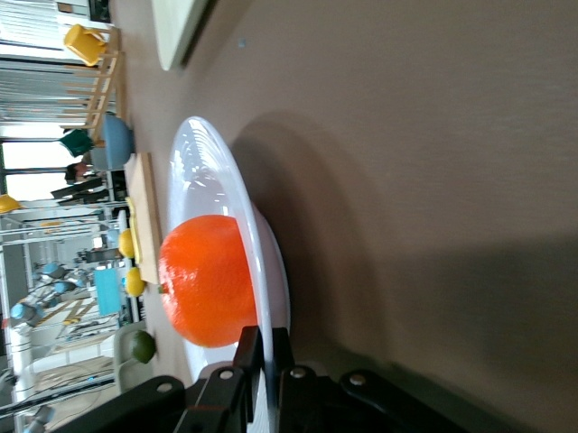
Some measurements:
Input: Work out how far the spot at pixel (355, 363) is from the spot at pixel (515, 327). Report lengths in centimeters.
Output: 7.6 centimeters.
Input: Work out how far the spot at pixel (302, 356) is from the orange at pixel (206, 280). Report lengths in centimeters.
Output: 6.9 centimeters.
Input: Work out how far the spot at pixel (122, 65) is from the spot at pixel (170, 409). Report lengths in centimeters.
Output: 93.8 centimeters.
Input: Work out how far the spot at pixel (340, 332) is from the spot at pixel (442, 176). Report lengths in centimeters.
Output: 8.7 centimeters.
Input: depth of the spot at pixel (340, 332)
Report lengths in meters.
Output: 0.157 meters.
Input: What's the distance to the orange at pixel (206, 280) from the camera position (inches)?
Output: 6.7 inches.
